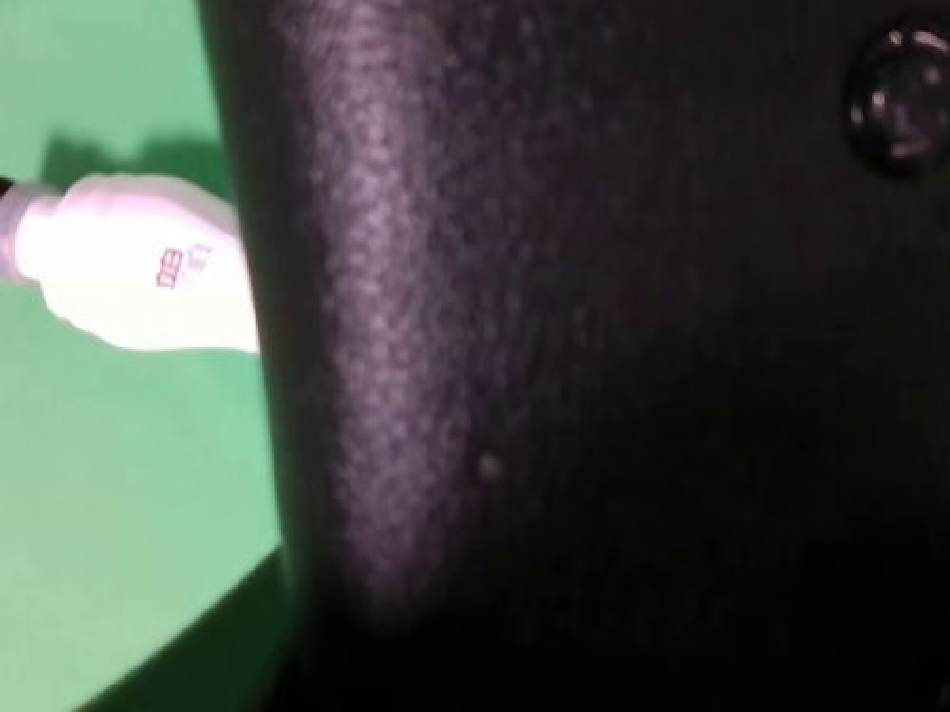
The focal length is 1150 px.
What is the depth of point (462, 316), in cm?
6.7
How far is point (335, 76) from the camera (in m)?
0.06
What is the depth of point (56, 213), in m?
0.26
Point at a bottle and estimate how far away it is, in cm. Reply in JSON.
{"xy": [133, 257], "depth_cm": 25.3}
